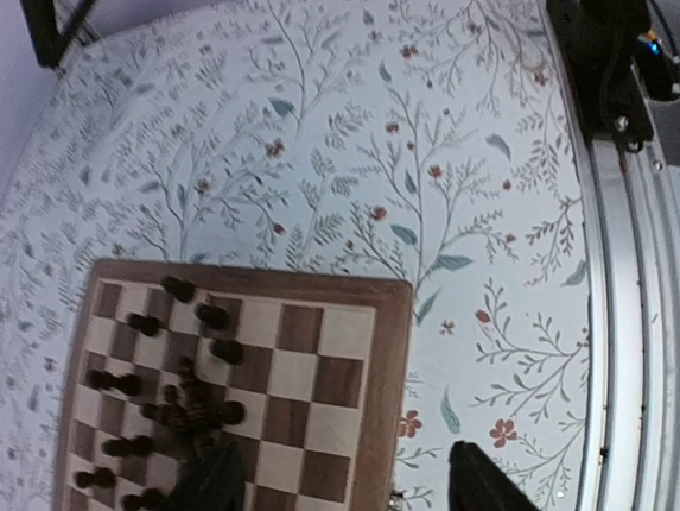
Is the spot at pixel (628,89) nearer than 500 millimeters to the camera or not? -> yes
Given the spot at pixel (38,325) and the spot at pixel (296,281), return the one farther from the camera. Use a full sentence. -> Ranking the spot at pixel (38,325) and the spot at pixel (296,281) by depth, the farther comes out as the spot at pixel (38,325).
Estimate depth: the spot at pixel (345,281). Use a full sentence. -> The distance between the lens and the spot at pixel (345,281) is 263 millimeters.
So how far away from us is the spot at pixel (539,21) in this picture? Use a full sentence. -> The spot at pixel (539,21) is at a depth of 340 millimeters.
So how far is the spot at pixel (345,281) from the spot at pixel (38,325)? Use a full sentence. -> Measured in 3D, the distance from the spot at pixel (345,281) to the spot at pixel (38,325) is 344 millimeters.
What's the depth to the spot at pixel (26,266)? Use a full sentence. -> Looking through the camera, the spot at pixel (26,266) is about 383 millimeters away.
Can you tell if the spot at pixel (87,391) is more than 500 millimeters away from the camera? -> no
